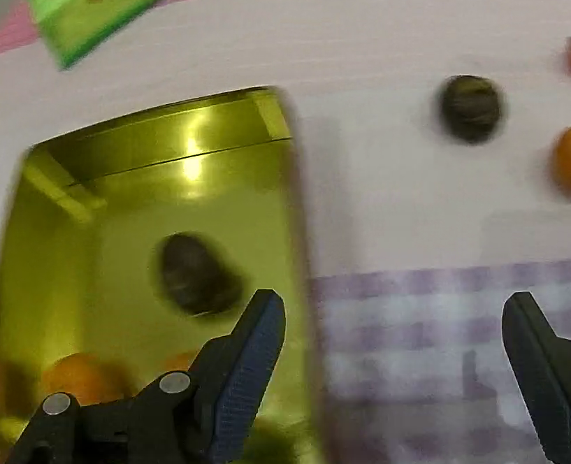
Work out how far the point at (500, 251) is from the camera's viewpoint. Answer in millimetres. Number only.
194

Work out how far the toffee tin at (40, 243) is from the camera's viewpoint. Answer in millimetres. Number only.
243

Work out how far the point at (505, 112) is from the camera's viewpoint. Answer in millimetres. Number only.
224

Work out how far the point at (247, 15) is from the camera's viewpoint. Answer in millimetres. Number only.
308

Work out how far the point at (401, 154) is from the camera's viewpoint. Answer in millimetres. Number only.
228

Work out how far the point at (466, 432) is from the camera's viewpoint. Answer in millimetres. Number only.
165

